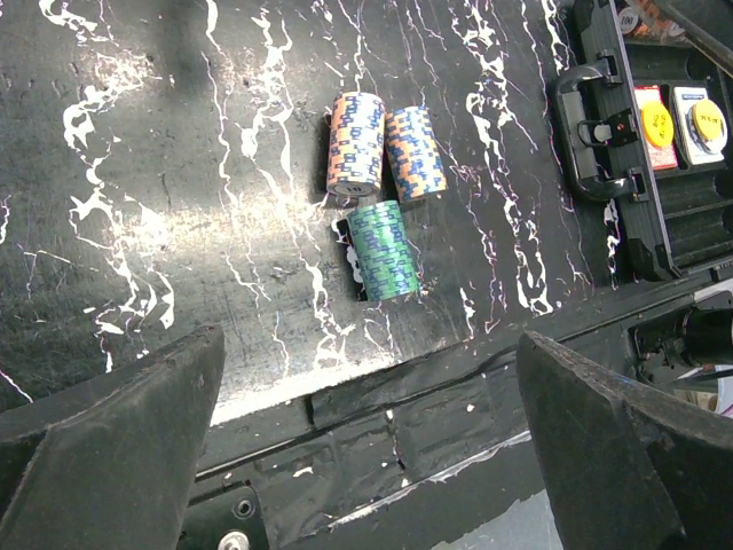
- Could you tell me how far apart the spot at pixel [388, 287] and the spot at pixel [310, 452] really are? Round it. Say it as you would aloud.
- Thirteen centimetres
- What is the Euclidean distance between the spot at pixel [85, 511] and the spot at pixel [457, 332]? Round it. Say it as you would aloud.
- Thirty-six centimetres
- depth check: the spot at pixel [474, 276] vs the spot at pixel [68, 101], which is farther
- The spot at pixel [474, 276]
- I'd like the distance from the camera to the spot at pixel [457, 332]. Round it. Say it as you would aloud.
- Forty-two centimetres
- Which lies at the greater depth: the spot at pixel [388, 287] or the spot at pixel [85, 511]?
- The spot at pixel [388, 287]
